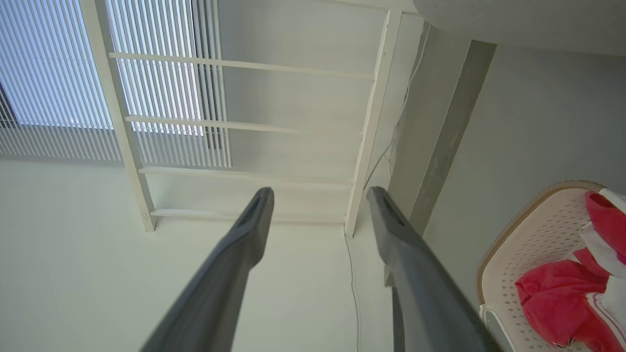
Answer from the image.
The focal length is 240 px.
Question: Depth of pixel (171, 98) minus depth of the basket at (528, 230)? Report lengths in millimeters. Reply in plain English.
Answer: It's 475 millimetres deeper.

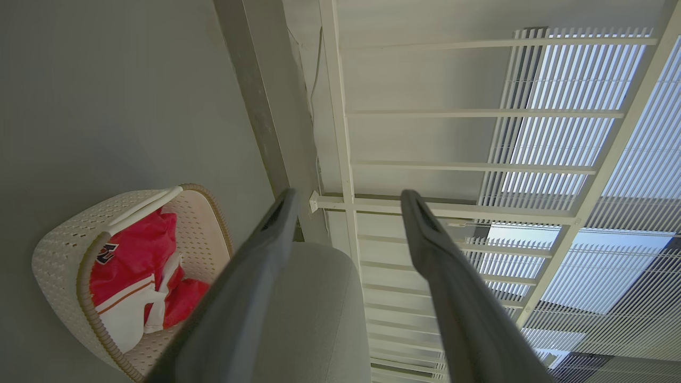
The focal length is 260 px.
Question: Depth of pixel (544, 260) minus depth of the basket at (64, 250)? Report lengths in millimeters. Reply in plain English.
Answer: It's 748 millimetres deeper.

